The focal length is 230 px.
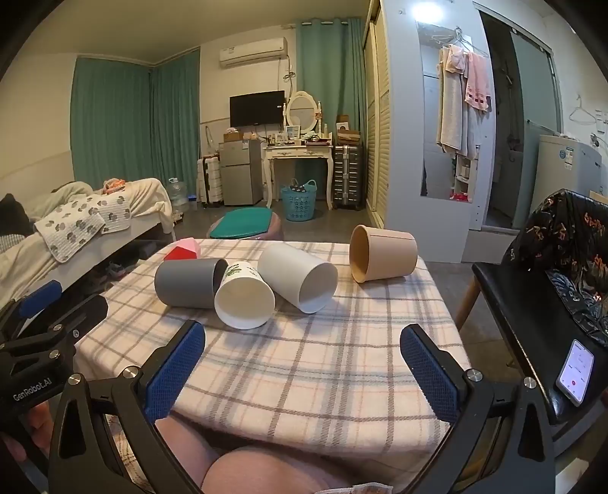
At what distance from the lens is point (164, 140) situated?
2930 millimetres

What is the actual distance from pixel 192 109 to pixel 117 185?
2.152 meters

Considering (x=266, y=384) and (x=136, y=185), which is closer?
(x=266, y=384)

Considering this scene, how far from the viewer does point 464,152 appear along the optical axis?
103.0 cm

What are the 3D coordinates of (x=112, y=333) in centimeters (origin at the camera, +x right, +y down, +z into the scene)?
(-28.3, 11.6, 24.6)

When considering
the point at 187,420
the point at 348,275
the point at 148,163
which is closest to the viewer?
the point at 187,420

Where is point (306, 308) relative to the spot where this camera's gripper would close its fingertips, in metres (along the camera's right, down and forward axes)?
(0.002, 0.032, 0.168)

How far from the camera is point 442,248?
1.399m

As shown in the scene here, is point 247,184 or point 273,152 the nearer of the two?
point 273,152

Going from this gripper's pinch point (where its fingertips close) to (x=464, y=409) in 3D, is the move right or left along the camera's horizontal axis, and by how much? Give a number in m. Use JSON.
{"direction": "right", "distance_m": 0.047}

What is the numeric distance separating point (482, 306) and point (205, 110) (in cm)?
371.2

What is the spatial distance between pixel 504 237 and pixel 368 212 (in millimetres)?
1440

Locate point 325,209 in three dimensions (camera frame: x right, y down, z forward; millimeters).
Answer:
(236, -520, 2591)

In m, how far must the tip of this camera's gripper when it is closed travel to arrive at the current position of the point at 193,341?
0.062

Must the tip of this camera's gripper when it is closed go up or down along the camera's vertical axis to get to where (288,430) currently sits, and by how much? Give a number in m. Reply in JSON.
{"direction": "down", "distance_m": 0.114}

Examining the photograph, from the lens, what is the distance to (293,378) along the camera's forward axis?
0.698ft

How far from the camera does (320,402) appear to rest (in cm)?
18.6

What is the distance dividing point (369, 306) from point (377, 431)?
0.586ft

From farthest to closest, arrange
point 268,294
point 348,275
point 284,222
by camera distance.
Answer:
point 284,222 > point 348,275 > point 268,294

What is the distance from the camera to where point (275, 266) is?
0.310 meters

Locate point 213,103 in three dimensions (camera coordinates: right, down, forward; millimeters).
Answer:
(-1253, -2104, 2571)

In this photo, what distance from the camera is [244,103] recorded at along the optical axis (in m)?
2.475

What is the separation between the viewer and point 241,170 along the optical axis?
258.9 cm

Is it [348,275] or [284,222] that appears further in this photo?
[284,222]

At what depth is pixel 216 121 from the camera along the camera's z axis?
2.687 metres

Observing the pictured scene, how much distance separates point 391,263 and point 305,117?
2.694 m

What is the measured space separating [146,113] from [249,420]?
13.822 feet
